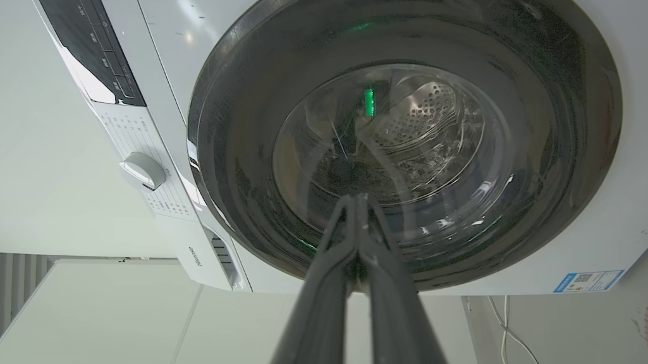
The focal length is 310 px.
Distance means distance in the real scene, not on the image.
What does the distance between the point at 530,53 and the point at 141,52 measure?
403mm

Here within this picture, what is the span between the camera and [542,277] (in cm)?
52.9

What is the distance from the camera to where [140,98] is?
1.296 feet

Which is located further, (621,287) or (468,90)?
(621,287)

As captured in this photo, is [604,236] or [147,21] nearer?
[147,21]

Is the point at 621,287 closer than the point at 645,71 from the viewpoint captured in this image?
No

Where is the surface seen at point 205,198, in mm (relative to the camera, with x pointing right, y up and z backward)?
(-149, -20, -407)

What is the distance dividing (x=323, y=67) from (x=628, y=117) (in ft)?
1.218

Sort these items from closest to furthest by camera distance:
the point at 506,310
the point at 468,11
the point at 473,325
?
the point at 468,11 < the point at 506,310 < the point at 473,325

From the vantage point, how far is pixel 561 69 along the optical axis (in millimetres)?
267

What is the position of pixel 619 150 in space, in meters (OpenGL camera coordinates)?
(0.385, 0.041, -0.360)

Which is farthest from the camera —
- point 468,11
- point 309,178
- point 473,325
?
point 473,325

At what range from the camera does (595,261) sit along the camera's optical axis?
50.2 cm

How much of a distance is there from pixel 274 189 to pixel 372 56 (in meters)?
0.224

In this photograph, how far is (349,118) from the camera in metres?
0.389

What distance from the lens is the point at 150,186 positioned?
0.463 m

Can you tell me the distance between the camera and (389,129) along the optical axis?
402mm

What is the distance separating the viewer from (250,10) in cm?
27.9

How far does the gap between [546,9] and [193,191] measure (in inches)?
18.47

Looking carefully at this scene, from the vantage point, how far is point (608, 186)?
15.58 inches

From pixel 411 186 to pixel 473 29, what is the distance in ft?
0.829

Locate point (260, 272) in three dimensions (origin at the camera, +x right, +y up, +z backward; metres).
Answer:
(-0.112, -0.159, -0.556)

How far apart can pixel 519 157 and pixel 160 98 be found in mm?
435
